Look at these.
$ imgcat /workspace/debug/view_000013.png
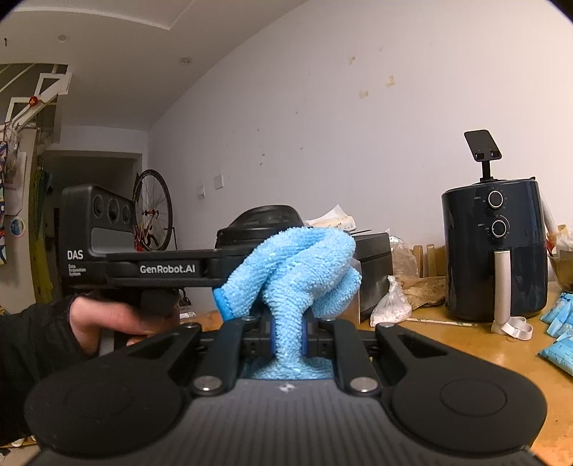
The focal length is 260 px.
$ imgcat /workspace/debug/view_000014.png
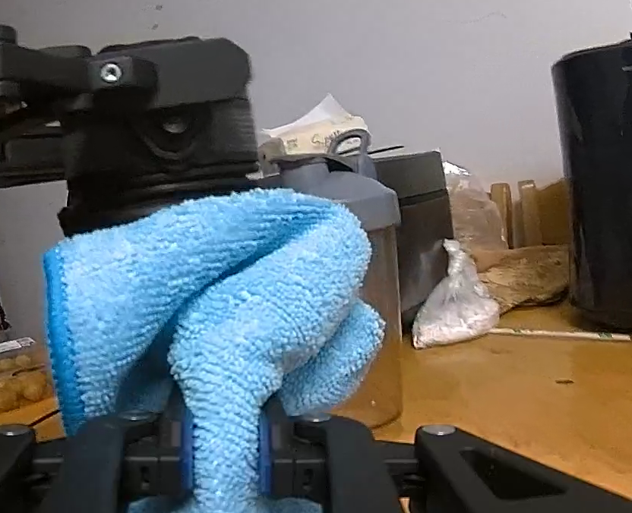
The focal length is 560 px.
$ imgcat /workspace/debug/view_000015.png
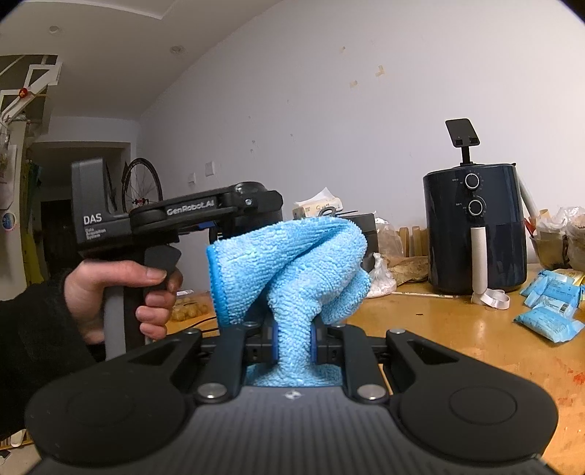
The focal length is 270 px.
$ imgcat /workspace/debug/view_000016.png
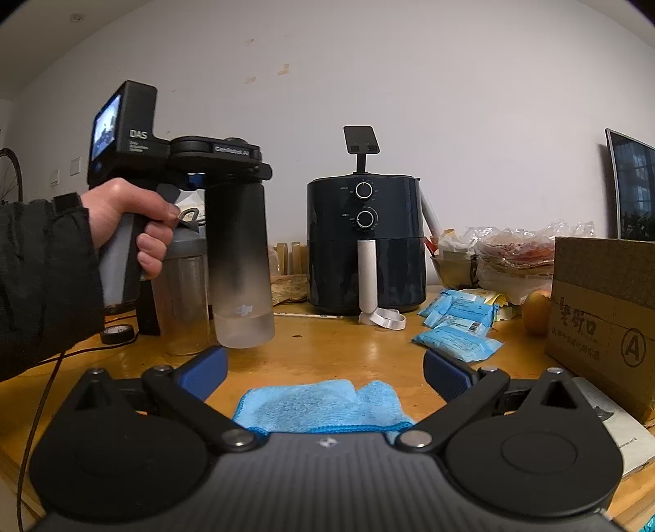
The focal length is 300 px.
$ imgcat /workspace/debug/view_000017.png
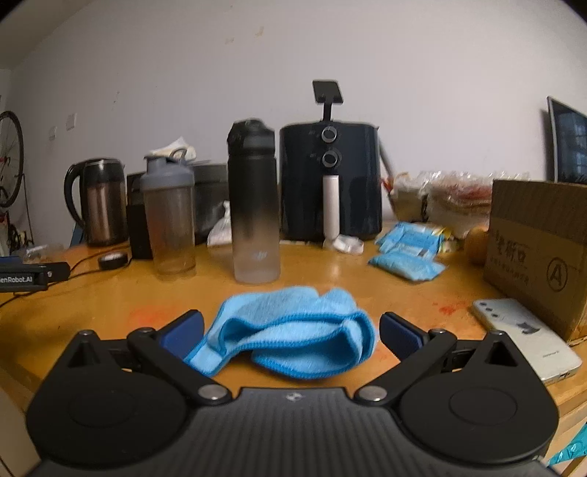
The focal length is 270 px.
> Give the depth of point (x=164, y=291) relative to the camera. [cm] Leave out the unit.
38.2
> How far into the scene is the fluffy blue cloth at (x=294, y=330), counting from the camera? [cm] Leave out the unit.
20.0
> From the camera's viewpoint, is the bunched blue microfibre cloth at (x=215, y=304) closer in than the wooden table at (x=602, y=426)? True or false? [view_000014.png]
true
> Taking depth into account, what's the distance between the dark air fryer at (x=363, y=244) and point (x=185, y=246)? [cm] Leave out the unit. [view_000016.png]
30.6
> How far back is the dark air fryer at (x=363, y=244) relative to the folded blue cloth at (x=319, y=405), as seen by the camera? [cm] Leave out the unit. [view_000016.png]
33.3
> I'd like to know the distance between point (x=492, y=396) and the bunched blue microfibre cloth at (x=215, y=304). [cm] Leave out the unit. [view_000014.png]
38.9
